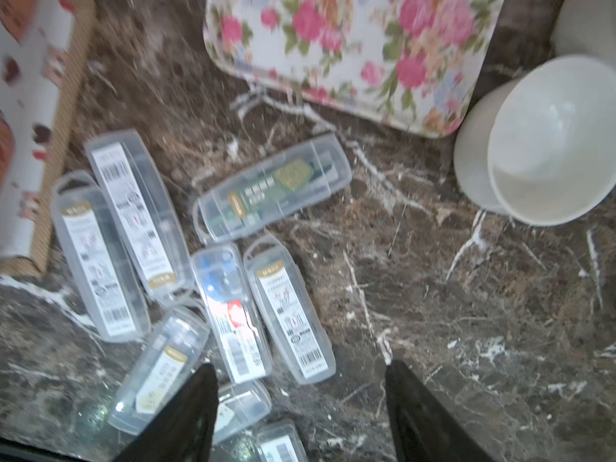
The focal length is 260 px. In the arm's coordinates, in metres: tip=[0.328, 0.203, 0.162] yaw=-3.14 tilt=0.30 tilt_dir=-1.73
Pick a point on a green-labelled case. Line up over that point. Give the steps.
Green-labelled case: pixel (273, 188)
Spot straight below the gripper: (295, 262)
Gap right in the picture: about -0.019 m
Gap up in the picture: about 0.063 m
Picture right, in the arm's axes = (cos(yaw), sin(yaw)) = (cos(-3.14), sin(-3.14)) = (-1.000, -0.002)
Picture up, in the arm's axes = (-sin(yaw), cos(yaw)) = (0.002, -1.000)
Move = gap right * picture right + gap up * picture up = -0.019 * (-1.000, -0.002) + 0.063 * (0.002, -1.000) = (0.019, -0.063) m
New position = tip + move = (0.328, 0.203) + (0.019, -0.063) = (0.347, 0.140) m
Length of the move = sqrt(0.019^2 + (-0.063)^2) = 0.066 m
Already lined up (within 0.02 m)? 0.066 >= 0.02, so no
